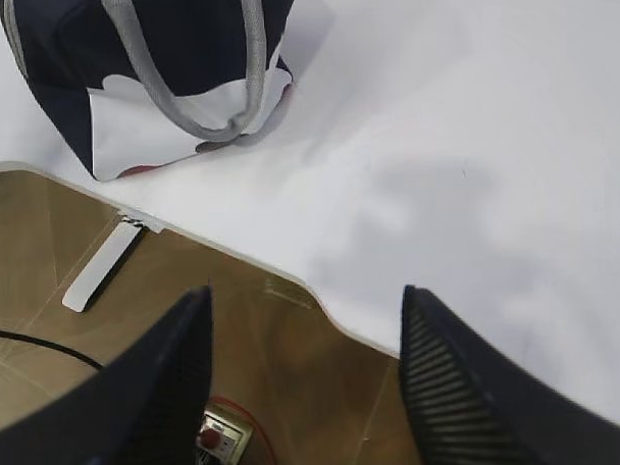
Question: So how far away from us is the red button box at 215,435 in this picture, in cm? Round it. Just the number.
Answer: 111

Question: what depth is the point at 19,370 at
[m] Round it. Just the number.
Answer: 1.20

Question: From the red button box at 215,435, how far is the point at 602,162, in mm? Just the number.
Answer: 945

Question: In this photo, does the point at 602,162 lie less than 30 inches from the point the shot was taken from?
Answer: yes

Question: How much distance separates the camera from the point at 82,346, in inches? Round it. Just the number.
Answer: 49

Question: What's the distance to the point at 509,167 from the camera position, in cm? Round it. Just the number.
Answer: 48

